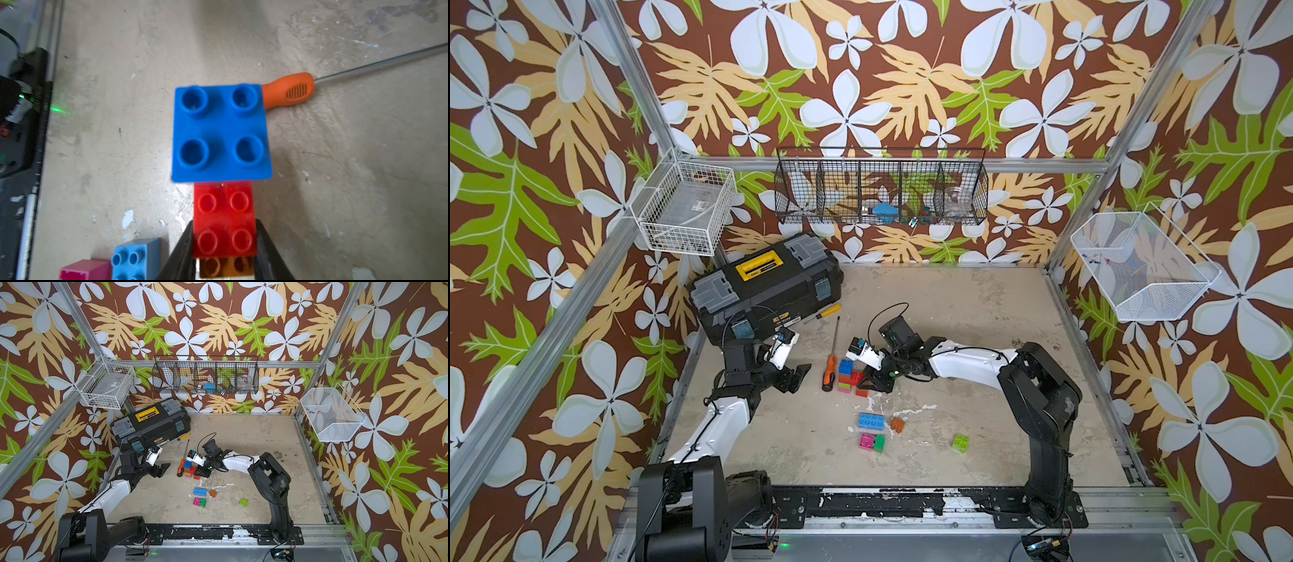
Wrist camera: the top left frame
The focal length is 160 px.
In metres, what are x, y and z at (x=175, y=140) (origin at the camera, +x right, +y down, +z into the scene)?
(-0.018, 0.000, 0.059)

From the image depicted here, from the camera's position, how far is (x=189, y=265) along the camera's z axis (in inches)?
2.78

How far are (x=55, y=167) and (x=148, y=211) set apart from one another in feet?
0.49

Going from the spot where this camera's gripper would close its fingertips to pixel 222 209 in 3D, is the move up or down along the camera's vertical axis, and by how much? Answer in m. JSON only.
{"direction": "up", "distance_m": 0.019}

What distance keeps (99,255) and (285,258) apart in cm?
17.6

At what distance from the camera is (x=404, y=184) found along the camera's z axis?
0.12 m

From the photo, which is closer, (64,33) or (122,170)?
(122,170)

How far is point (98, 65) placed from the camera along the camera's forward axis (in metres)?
0.23

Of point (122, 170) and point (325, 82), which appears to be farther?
point (122, 170)

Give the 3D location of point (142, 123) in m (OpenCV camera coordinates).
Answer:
(-0.096, -0.017, 0.186)

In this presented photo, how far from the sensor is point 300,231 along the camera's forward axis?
12.2cm

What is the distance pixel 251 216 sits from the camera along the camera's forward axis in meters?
0.08

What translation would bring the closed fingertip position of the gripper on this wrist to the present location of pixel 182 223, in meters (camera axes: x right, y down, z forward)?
(-0.038, 0.022, 0.050)

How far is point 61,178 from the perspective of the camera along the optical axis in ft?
0.64

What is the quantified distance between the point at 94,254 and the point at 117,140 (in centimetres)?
11.2

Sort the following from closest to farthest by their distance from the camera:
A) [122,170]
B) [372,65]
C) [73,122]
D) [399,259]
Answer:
[399,259]
[372,65]
[122,170]
[73,122]

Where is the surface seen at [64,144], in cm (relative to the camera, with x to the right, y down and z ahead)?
(-21.2, 0.7, 20.8)

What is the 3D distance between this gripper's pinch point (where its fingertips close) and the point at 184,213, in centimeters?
6.6

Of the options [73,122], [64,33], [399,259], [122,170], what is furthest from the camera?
[64,33]

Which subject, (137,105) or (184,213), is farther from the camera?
(137,105)

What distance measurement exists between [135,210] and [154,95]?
12.3 centimetres

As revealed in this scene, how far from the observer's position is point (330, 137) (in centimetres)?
13.5

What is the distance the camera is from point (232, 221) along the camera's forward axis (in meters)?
0.08

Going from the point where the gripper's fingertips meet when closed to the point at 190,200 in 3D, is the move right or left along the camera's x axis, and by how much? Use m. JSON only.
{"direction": "left", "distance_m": 0.031}

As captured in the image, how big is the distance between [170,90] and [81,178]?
14.5 cm

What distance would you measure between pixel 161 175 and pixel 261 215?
103mm

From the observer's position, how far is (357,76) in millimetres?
144
